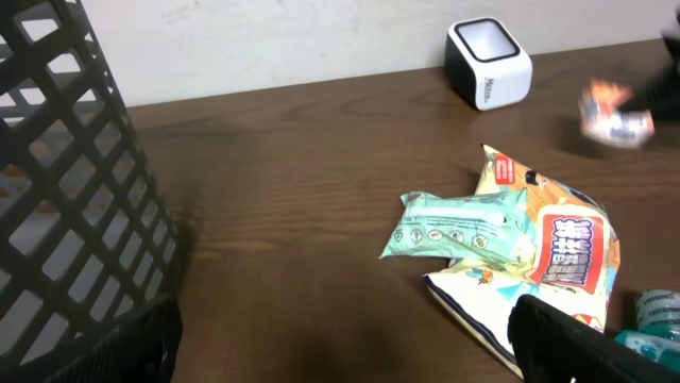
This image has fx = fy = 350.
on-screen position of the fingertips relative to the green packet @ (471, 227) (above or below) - Below.
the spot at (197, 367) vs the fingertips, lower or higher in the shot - Lower.
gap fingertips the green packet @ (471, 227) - 216 millimetres.
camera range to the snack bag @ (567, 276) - 254 millimetres.
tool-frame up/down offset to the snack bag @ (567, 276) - 96 millimetres down.
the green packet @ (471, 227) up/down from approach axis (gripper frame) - 78 millimetres down.
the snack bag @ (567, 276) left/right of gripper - Right.
